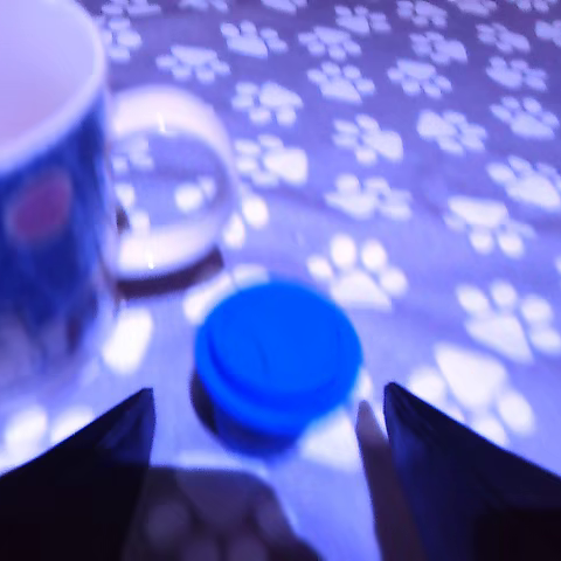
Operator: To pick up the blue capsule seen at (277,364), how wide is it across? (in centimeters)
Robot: 3.5 cm
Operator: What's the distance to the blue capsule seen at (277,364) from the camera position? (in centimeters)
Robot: 10.8 cm
